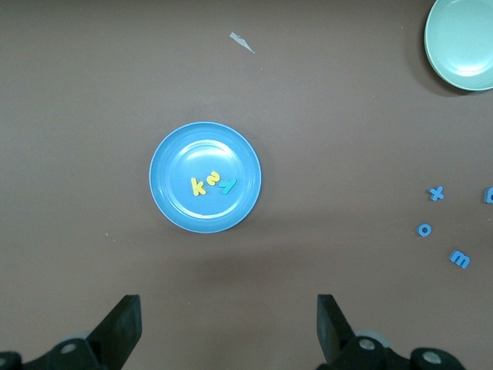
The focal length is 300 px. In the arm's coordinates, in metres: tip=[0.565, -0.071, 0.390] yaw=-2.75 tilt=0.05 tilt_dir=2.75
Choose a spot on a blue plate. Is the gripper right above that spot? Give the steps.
Blue plate: at (204, 173)
Going straight down, the gripper lands at: (236, 196)
Gap right in the image: about -0.057 m
Gap up in the image: about 0.044 m
Image right, in the arm's axes = (cos(yaw), sin(yaw)) = (cos(-2.75), sin(-2.75)) = (-0.924, -0.382)
Image up, in the arm's axes = (-sin(yaw), cos(yaw)) = (0.382, -0.924)
Move = gap right * image right + gap up * image up = -0.057 * (-0.924, -0.382) + 0.044 * (0.382, -0.924) = (0.069, -0.019) m
Goal = tip + move = (0.565, -0.071) + (0.069, -0.019) = (0.634, -0.090) m
Length of the move = sqrt(0.069^2 + (-0.019)^2) = 0.072 m
Lined up (within 0.02 m)? 0.072 >= 0.02, so no
